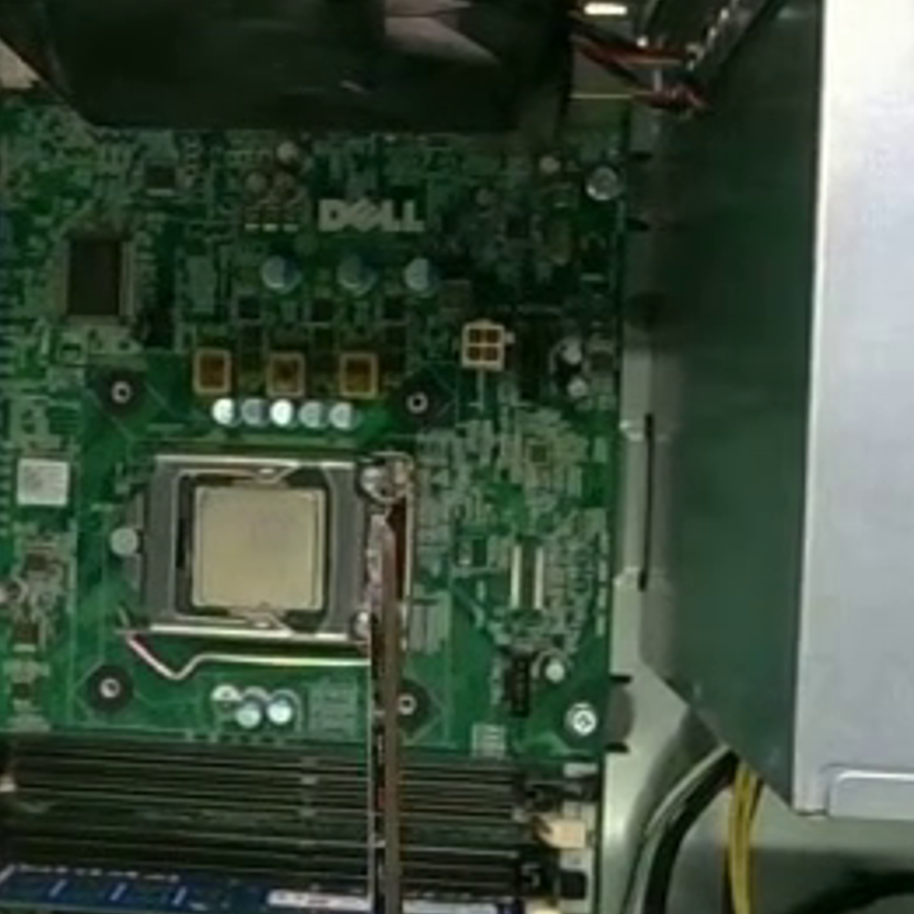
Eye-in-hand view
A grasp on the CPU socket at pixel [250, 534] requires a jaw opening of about 5 centimeters.
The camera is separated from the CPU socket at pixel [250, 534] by 34 centimeters.
